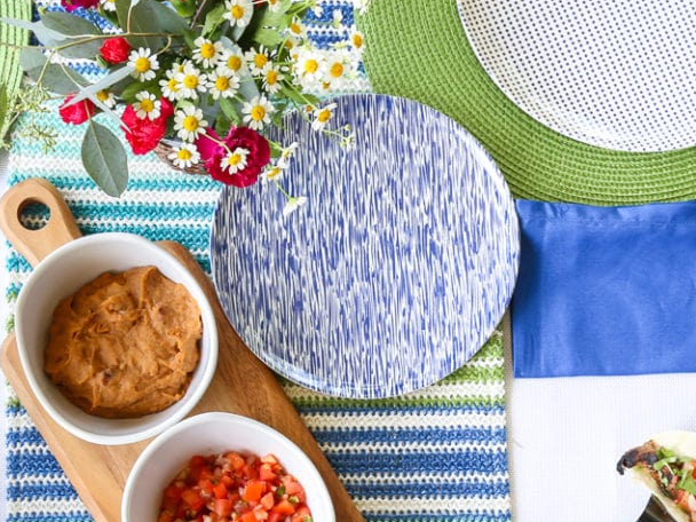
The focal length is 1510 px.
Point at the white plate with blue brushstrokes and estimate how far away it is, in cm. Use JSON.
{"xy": [369, 251], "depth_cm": 101.1}
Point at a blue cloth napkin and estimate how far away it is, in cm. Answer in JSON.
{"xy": [677, 279], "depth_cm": 101.9}
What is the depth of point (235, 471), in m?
0.950
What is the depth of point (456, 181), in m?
1.010
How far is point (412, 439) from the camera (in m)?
1.009
